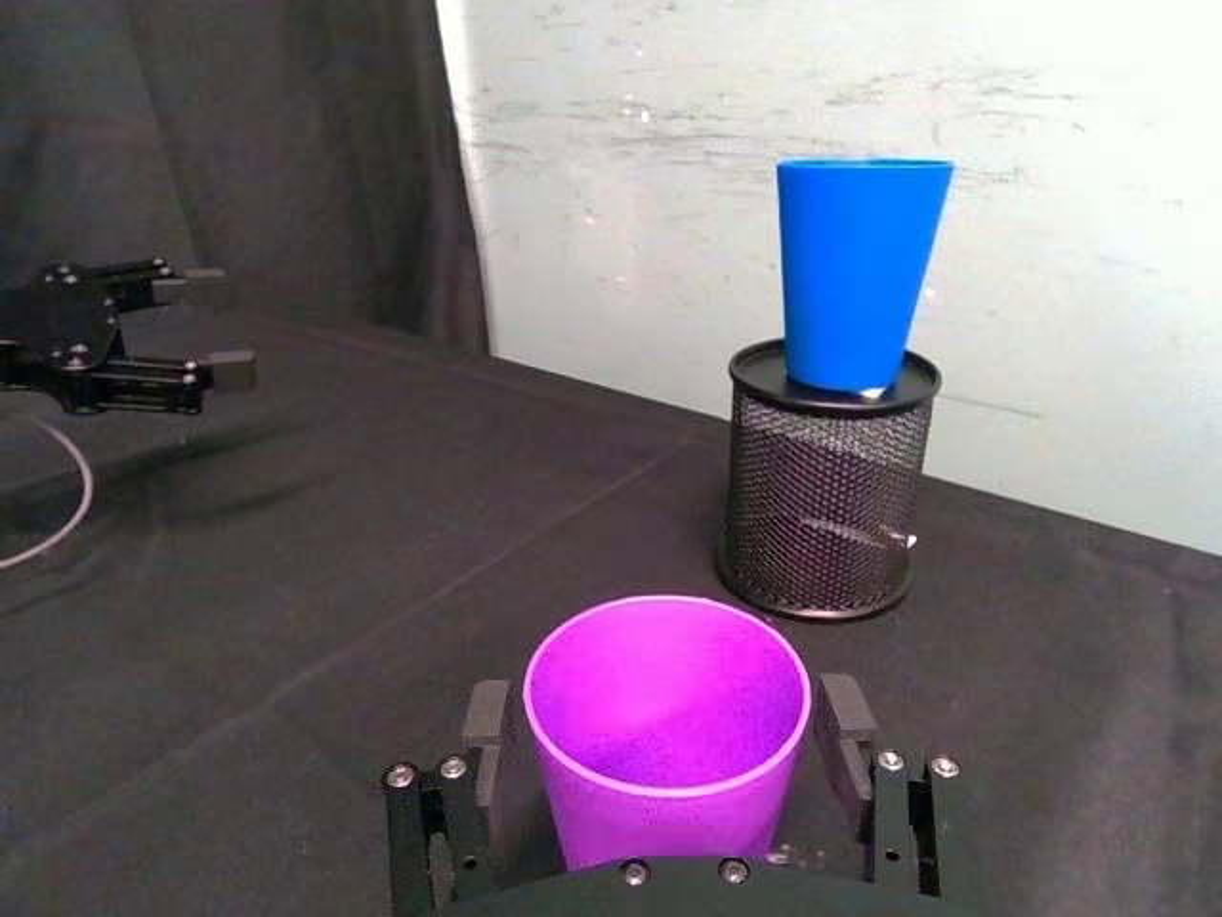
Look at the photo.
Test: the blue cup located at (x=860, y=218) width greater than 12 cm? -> No
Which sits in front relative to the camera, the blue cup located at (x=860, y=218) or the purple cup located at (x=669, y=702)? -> purple cup
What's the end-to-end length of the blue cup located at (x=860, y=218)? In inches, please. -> 3.3
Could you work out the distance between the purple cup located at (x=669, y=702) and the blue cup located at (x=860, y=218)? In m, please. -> 0.172
